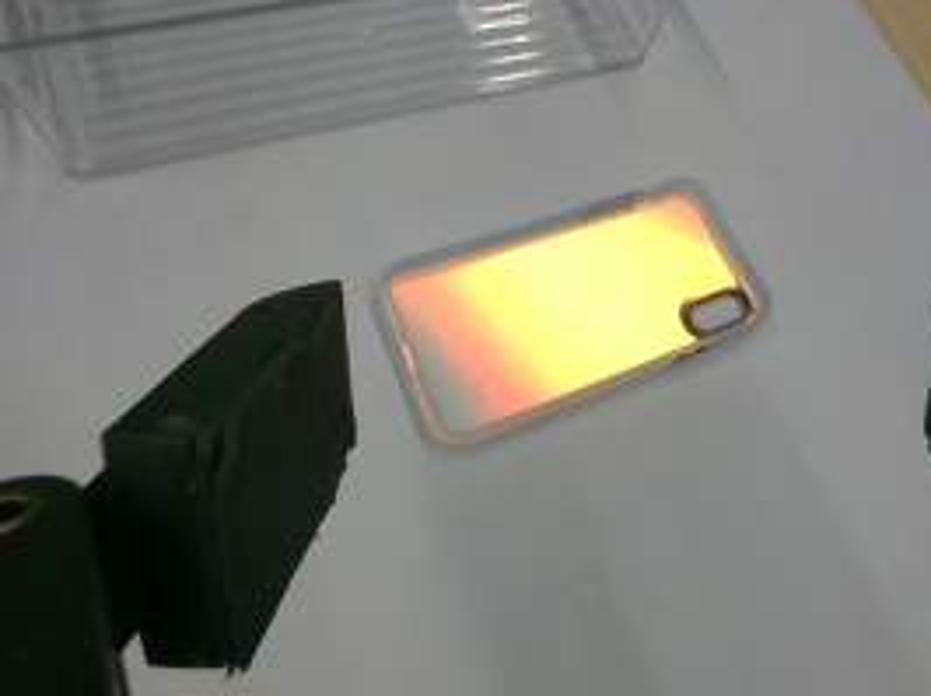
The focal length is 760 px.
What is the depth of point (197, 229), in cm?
28.3
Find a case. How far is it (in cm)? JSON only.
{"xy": [572, 313], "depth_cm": 29.9}
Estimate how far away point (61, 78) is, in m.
0.296
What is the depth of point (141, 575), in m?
0.062
